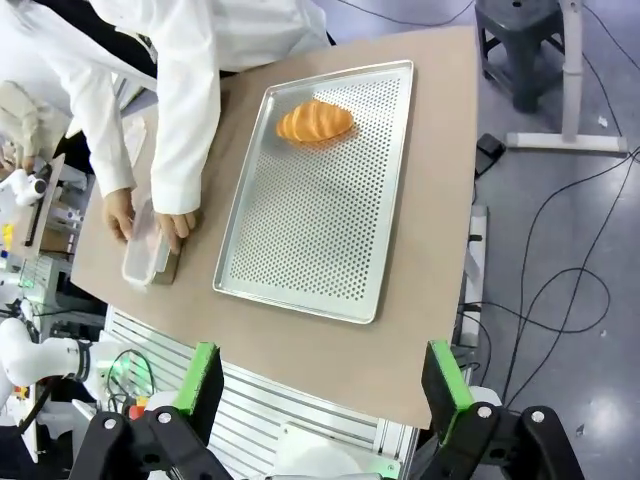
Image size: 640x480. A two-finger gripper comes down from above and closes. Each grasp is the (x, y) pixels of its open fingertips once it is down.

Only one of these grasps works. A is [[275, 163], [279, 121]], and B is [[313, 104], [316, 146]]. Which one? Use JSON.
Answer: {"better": "B", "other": "slips"}

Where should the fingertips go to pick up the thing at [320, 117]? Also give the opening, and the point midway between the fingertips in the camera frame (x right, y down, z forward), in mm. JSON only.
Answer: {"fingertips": [[309, 147], [327, 100]], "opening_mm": 89, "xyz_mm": [-4, -200, 564]}

